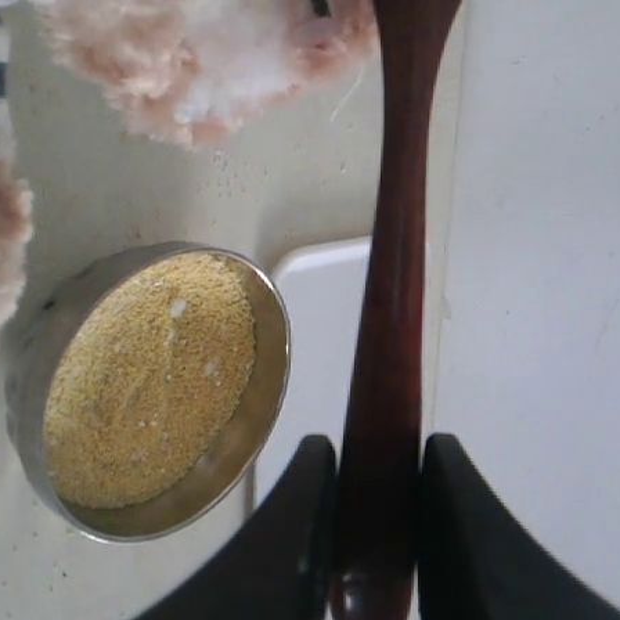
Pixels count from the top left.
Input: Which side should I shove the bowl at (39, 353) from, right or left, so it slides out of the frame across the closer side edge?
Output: right
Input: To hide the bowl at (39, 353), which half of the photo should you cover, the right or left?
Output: left
